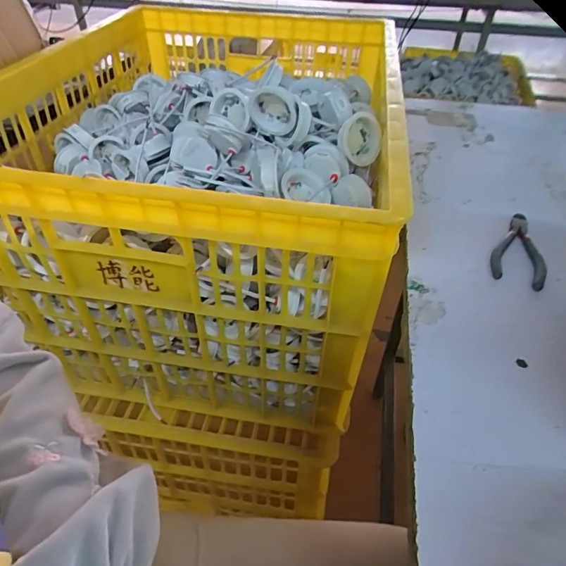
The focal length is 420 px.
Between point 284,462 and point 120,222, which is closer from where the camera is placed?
point 120,222

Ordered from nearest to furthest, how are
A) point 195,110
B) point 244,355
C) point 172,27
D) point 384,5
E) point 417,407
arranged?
point 417,407
point 244,355
point 195,110
point 172,27
point 384,5

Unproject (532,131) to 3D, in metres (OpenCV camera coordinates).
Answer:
(0.409, -0.249, 0.696)

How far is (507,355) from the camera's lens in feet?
1.18

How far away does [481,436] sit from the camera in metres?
0.31

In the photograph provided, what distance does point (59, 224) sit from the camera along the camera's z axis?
53.6 cm

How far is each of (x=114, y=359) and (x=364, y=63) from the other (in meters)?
0.92

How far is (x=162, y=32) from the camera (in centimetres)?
111.0

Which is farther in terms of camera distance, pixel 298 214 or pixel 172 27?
pixel 172 27

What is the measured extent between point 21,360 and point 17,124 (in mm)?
661

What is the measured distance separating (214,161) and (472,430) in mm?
517

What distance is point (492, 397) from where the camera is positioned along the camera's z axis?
1.080ft

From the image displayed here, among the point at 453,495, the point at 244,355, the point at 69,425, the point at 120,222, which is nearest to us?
the point at 69,425

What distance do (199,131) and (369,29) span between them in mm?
573

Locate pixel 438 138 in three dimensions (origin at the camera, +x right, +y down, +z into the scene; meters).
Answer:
(0.247, -0.229, 0.672)

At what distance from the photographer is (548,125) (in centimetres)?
70.2

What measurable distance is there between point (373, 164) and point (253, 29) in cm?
63.3

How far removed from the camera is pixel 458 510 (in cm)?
26.8

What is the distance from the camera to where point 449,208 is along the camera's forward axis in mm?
529

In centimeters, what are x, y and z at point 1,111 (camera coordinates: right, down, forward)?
(-45.6, -27.7, 68.6)

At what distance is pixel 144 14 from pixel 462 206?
0.99 m

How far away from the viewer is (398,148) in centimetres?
48.9

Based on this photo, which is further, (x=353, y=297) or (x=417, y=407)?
(x=353, y=297)
